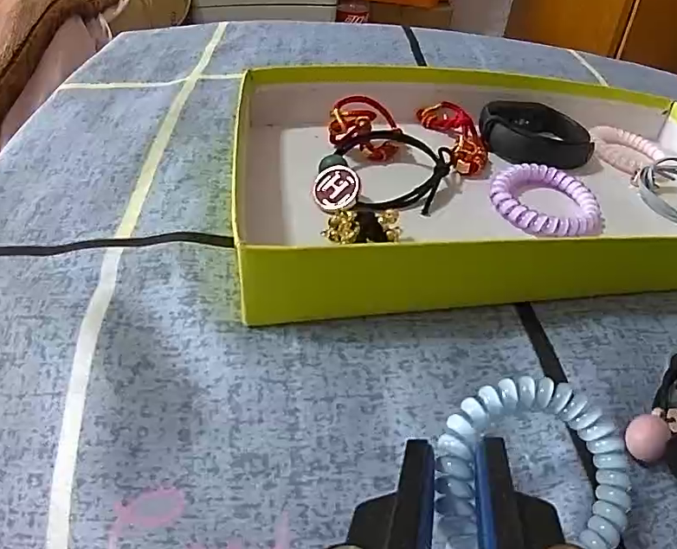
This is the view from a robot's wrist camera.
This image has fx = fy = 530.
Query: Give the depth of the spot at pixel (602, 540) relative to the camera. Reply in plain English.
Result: Measured from the camera, the spot at pixel (602, 540) is 10.5 cm away.
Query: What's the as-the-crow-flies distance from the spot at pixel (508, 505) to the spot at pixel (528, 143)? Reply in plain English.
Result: The distance from the spot at pixel (508, 505) to the spot at pixel (528, 143) is 20.9 cm.
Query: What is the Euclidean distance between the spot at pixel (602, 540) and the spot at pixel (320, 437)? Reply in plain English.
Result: The vector from the spot at pixel (602, 540) to the spot at pixel (320, 437) has a length of 8.3 cm.
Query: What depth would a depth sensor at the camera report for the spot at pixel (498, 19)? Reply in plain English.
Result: The spot at pixel (498, 19) appears at a camera distance of 169.8 cm.
